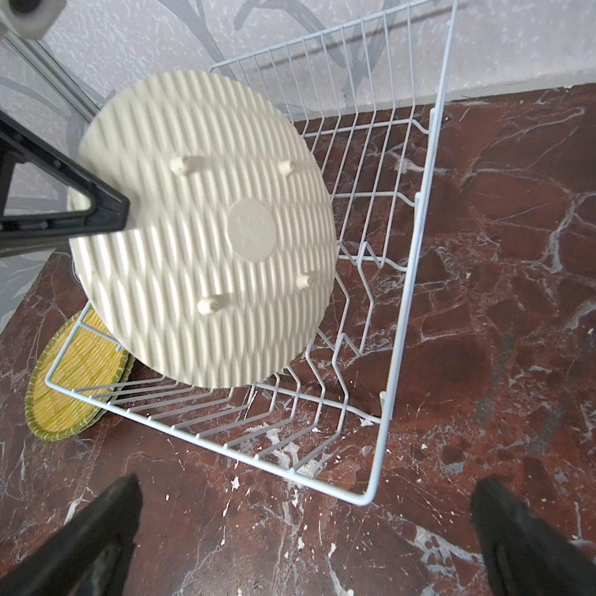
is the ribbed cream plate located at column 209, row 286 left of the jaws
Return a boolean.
true

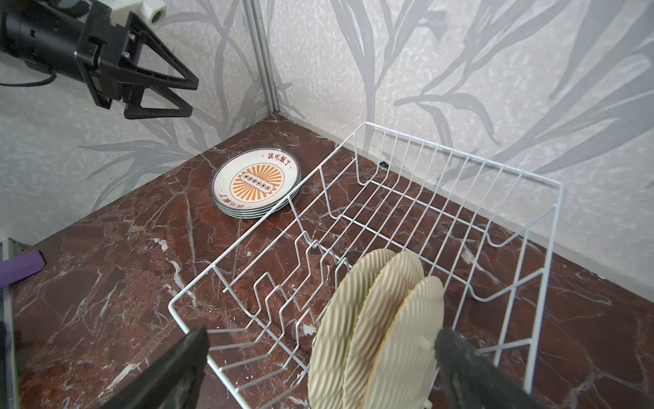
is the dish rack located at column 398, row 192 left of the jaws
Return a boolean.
false

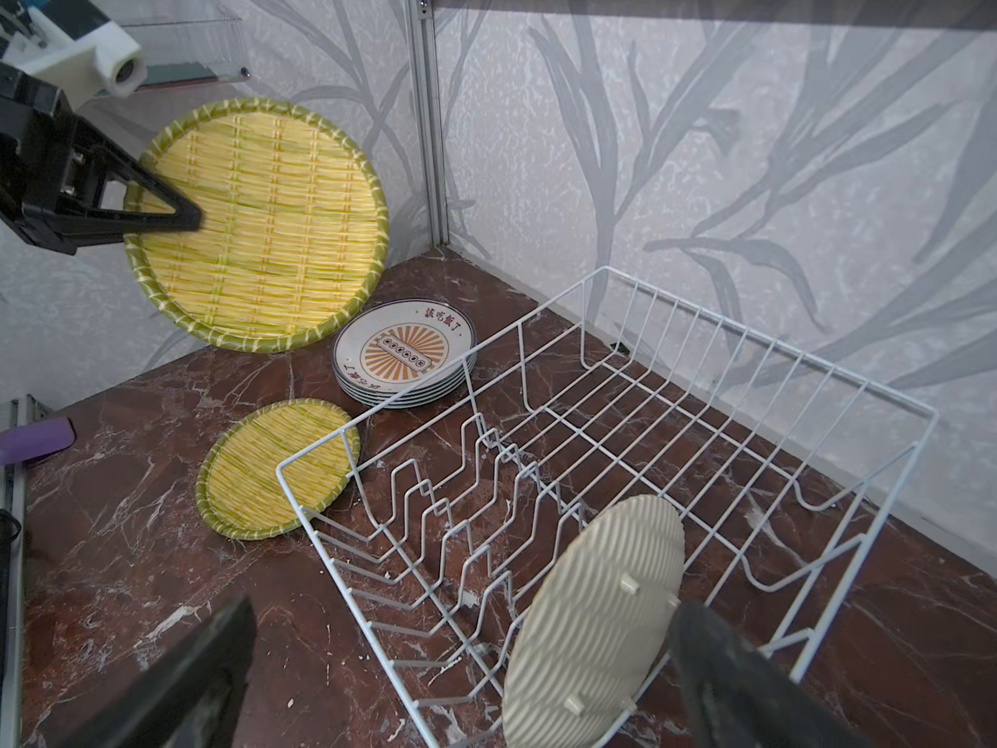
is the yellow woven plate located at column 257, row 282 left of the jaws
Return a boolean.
true

